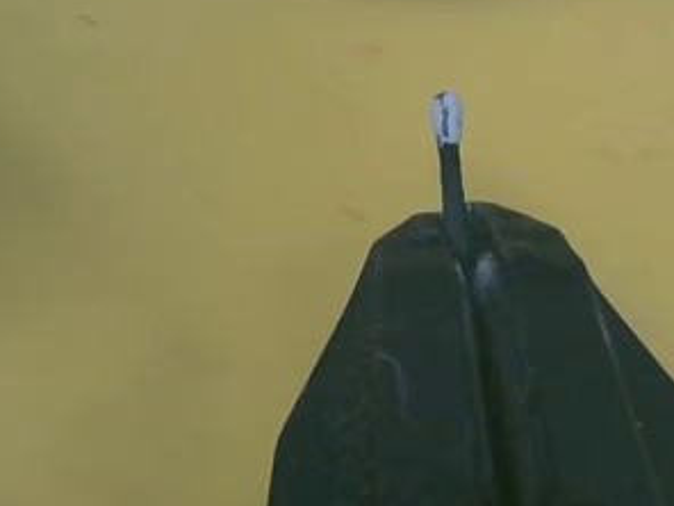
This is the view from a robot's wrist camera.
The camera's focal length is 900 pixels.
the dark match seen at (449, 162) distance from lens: 11 cm.
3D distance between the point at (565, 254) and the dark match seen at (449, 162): 4 cm.
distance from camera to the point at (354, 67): 14 cm.
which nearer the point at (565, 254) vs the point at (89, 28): The point at (565, 254).
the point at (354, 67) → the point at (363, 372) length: 8 cm.
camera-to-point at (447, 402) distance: 7 cm.
